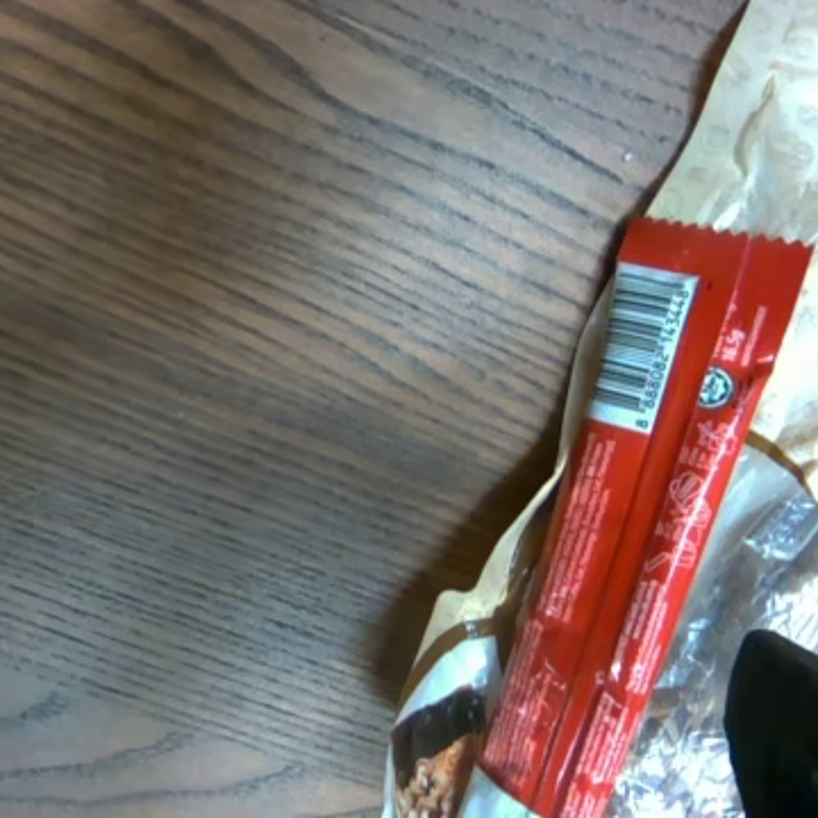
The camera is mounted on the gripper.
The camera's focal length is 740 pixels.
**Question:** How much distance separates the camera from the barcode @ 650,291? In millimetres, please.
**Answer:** It's roughly 148 millimetres from the lens.

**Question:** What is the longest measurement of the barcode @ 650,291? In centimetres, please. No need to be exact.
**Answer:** Looks like 3 centimetres.

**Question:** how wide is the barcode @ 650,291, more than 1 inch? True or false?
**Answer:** False

